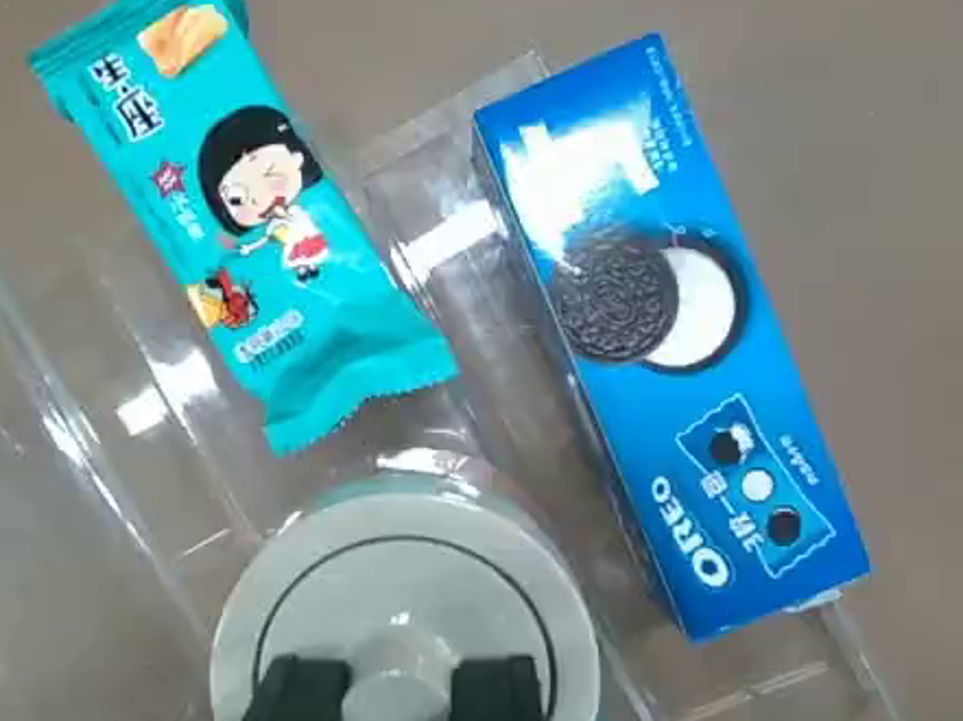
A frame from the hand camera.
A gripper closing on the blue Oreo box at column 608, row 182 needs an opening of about 6.1 cm.
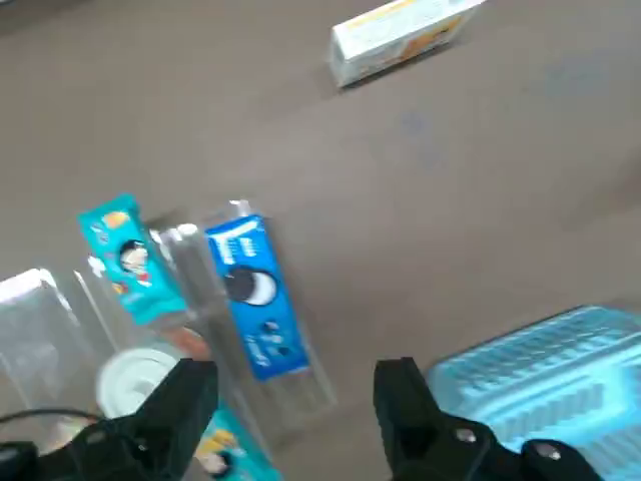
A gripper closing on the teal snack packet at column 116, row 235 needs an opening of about 5.0 cm.
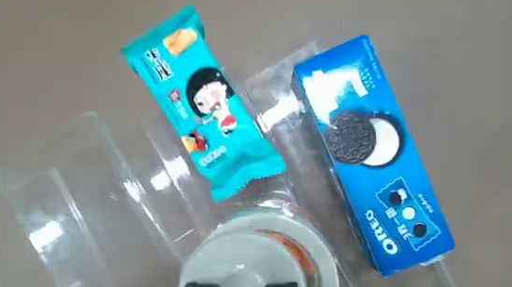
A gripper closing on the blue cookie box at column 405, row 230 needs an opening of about 6.2 cm.
